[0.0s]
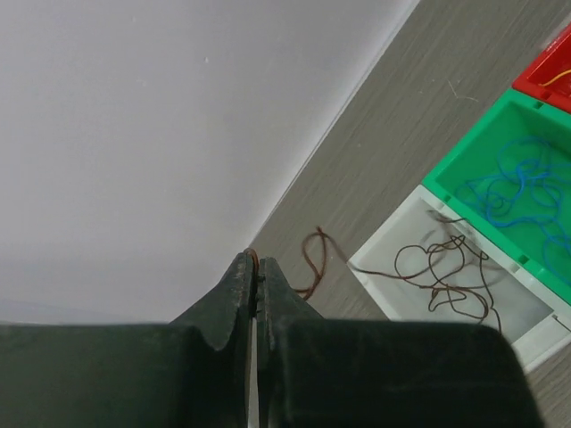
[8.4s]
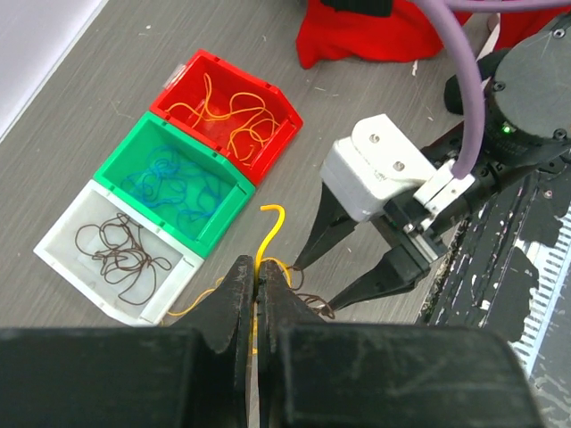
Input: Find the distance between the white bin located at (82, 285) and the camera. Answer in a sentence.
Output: The camera sees the white bin located at (82, 285) at a depth of 46.0 cm.
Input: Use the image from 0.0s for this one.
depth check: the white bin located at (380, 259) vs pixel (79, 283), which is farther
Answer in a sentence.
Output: For the white bin located at (380, 259) versus pixel (79, 283), the deeper object is pixel (79, 283).
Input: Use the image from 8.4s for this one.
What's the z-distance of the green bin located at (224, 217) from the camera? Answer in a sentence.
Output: The green bin located at (224, 217) appears at a camera distance of 51.8 cm.
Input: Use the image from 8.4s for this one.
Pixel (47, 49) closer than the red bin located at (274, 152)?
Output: No
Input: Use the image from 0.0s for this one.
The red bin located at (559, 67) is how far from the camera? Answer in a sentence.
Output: From the lens, the red bin located at (559, 67) is about 37.7 cm away.
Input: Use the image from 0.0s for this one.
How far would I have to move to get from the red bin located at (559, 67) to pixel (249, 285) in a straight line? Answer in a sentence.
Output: The Euclidean distance from the red bin located at (559, 67) to pixel (249, 285) measures 41.0 cm.
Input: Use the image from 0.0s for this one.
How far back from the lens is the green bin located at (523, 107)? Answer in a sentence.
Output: Measured from the camera, the green bin located at (523, 107) is 37.3 cm away.
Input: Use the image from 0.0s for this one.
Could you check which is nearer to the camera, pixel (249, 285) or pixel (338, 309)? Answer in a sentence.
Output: Out of pixel (249, 285) and pixel (338, 309), closest to the camera is pixel (249, 285).
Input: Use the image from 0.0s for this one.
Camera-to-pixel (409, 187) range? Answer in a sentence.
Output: The distance from the camera to pixel (409, 187) is 51.5 cm.
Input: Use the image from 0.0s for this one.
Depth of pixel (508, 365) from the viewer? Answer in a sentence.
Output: The photo places pixel (508, 365) at a depth of 3.4 cm.
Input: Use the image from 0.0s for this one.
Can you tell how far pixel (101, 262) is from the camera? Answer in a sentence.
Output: Pixel (101, 262) lies at roughly 57.5 cm from the camera.
